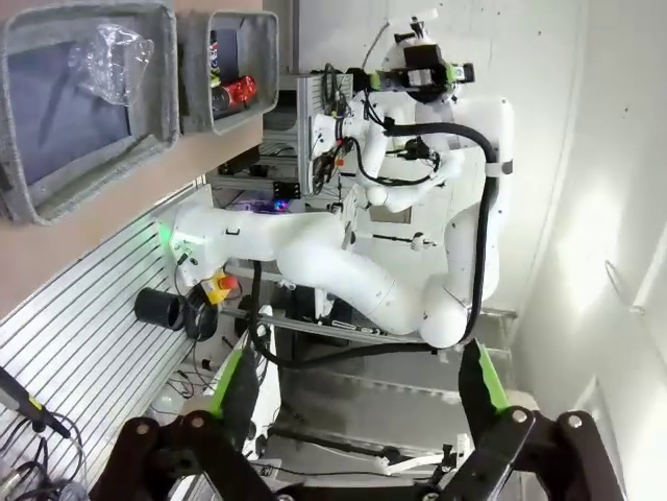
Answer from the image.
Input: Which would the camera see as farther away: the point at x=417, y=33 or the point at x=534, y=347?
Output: It would be the point at x=534, y=347.
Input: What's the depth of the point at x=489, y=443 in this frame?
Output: The depth is 0.09 m.
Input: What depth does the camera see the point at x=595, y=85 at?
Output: The point at x=595, y=85 sits about 2.40 m away.
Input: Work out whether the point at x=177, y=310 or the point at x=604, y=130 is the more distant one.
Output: The point at x=604, y=130 is the farther one.
